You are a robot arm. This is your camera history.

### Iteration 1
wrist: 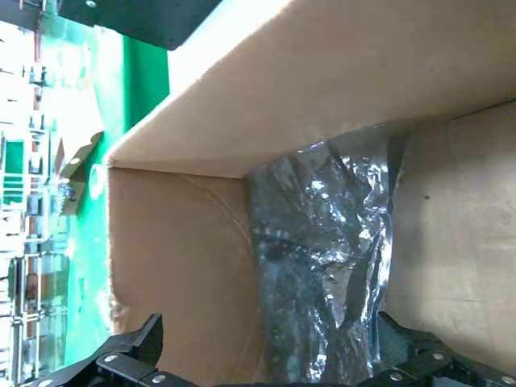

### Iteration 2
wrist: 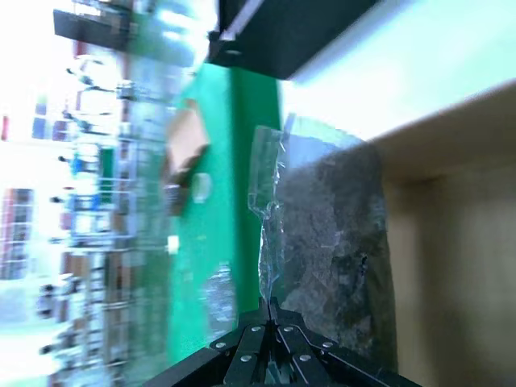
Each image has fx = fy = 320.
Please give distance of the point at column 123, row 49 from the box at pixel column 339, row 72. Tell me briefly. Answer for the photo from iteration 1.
Somewhere around 79.7 cm.
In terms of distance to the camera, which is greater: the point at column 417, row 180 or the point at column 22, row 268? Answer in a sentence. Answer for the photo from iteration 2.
It's the point at column 22, row 268.
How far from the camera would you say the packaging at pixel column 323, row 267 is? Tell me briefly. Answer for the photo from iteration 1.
Approximately 26.6 cm.
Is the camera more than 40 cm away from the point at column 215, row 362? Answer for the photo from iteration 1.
no
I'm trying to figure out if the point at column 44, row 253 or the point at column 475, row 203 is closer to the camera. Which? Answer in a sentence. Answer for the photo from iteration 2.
The point at column 475, row 203 is in front.
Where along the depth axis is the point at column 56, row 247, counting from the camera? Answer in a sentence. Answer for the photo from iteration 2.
The camera is 631.5 cm from the point at column 56, row 247.
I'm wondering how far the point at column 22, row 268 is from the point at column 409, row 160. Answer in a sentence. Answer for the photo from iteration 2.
It comes to 749.2 cm.
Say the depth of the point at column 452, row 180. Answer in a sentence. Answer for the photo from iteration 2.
The point at column 452, row 180 sits about 32.6 cm away.
